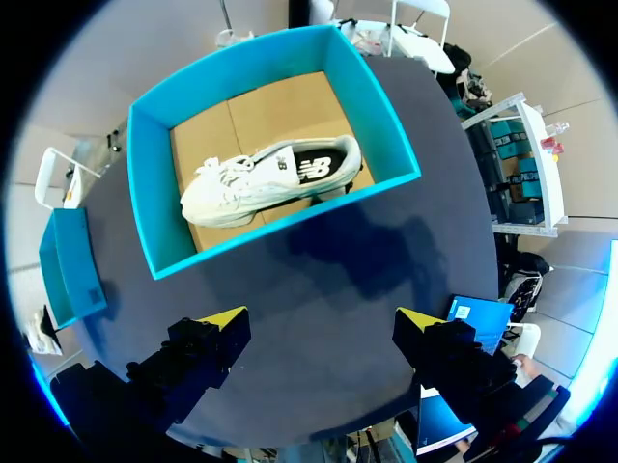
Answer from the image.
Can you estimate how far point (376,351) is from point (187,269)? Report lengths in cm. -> Just about 43.0 cm.
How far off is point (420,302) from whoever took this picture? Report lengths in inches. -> It's roughly 15.4 in from the lens.
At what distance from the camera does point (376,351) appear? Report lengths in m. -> 0.388 m from the camera.
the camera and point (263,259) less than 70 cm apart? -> yes
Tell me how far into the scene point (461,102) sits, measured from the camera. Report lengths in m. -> Looks like 1.021 m.
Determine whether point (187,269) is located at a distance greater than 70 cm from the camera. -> no
